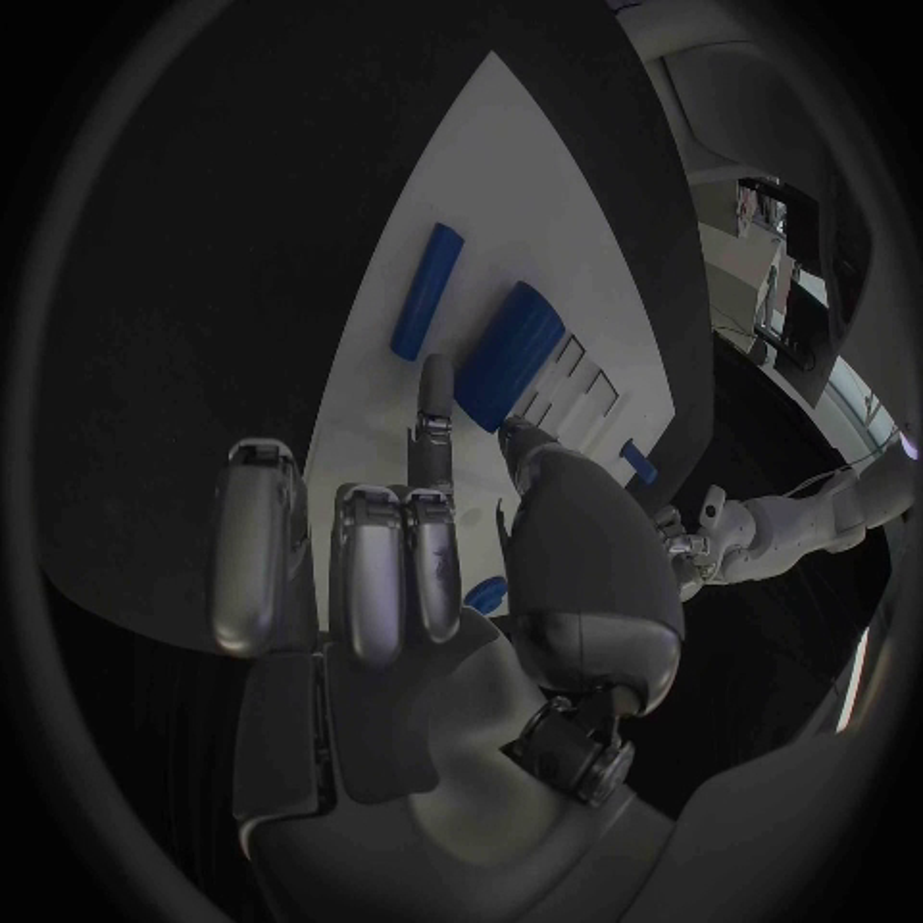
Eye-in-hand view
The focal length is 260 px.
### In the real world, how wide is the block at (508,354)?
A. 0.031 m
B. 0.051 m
A

